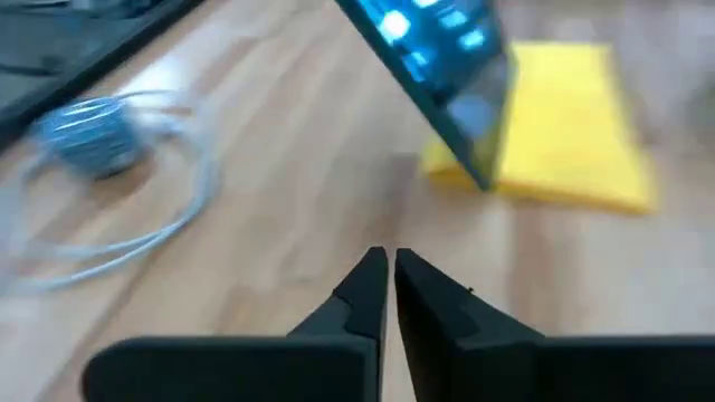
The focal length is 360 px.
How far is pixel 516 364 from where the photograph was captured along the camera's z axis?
40 mm

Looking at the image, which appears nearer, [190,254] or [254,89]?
[190,254]

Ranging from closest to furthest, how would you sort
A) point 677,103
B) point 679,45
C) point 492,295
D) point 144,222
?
point 492,295, point 144,222, point 677,103, point 679,45

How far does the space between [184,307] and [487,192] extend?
228 millimetres

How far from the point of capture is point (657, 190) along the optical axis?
0.281 m

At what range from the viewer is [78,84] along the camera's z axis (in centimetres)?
39.2

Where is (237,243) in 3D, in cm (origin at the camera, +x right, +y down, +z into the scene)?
(-8.6, 2.7, 25.3)

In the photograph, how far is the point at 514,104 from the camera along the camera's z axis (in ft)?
1.110

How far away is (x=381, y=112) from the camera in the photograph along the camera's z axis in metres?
0.360

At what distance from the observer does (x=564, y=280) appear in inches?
9.04

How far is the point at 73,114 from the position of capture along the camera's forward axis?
0.950 ft

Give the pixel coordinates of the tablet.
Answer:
[440, 77]

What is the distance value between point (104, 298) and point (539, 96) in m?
0.393

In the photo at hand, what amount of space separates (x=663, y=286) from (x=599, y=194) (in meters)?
0.072

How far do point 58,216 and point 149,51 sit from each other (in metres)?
0.293

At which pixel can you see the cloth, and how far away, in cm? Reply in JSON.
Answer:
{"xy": [570, 123], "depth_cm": 32.0}

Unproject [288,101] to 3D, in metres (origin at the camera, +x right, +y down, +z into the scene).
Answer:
(-0.075, -0.109, 0.379)

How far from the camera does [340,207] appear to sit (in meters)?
0.276
